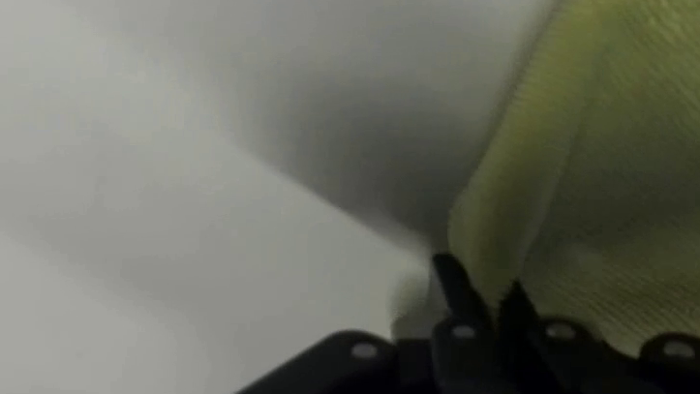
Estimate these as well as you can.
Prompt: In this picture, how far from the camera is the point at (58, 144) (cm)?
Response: 17.2

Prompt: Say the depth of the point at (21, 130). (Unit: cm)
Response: 17.1

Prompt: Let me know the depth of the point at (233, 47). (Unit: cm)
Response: 16.4

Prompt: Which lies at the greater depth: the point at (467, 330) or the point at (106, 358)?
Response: point at (106, 358)

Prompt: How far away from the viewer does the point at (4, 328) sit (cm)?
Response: 19.0

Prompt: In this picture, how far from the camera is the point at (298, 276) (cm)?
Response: 18.4

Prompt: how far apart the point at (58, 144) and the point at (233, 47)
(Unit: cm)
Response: 5.0

